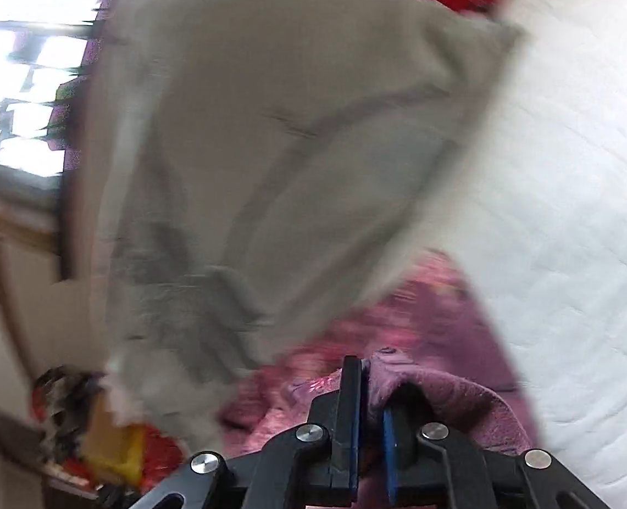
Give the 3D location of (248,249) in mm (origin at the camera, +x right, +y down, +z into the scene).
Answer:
(-42, -4, 216)

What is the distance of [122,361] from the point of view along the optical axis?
1.192ft

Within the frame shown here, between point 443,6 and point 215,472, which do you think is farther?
point 443,6

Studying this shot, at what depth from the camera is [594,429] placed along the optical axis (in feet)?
0.237

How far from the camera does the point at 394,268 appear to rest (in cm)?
20.4

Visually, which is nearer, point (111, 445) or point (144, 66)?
point (144, 66)

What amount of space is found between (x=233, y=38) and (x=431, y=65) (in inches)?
4.23

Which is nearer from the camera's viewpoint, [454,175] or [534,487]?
[534,487]

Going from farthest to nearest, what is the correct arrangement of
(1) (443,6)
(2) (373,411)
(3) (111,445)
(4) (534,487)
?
1. (3) (111,445)
2. (1) (443,6)
3. (2) (373,411)
4. (4) (534,487)

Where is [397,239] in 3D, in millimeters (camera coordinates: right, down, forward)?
(50, -10, 200)

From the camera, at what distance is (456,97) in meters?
0.155

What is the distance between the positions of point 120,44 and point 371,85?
0.189 metres

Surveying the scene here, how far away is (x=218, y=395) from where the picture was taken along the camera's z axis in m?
0.303

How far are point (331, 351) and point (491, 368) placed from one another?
0.112 meters

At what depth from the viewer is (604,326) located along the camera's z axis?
0.082m

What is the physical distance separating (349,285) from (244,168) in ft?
0.317

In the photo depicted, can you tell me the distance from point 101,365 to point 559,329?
1.221 metres

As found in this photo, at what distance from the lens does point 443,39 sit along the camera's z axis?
14.5cm

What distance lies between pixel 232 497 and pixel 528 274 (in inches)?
5.21

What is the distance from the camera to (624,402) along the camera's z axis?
0.066m

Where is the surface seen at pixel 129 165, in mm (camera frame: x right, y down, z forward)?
(-131, -63, 209)

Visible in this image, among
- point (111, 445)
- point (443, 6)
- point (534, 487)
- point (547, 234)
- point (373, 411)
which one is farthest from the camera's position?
point (111, 445)

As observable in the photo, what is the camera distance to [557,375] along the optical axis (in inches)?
3.70
